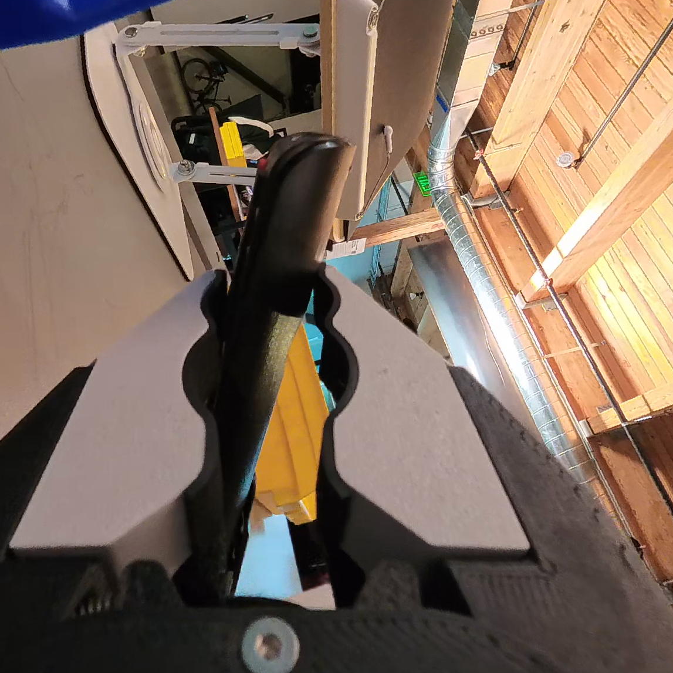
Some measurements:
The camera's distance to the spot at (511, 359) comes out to 4.3 metres.
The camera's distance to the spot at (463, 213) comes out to 4.8 metres.
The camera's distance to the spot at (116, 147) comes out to 0.3 metres.
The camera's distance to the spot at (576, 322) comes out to 4.7 metres.
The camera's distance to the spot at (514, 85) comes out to 4.0 metres.
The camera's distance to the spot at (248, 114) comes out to 3.2 metres.
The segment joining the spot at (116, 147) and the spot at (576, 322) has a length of 5.0 metres.
